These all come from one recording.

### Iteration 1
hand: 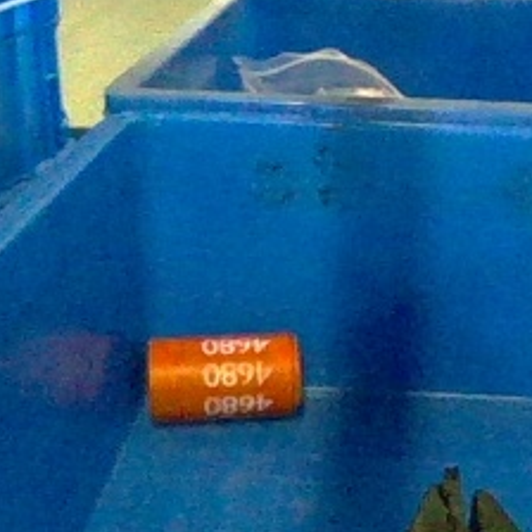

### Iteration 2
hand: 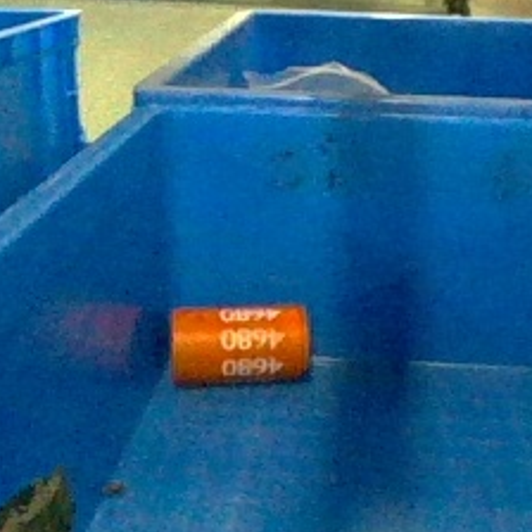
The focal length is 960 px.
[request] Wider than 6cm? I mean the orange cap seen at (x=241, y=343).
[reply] No
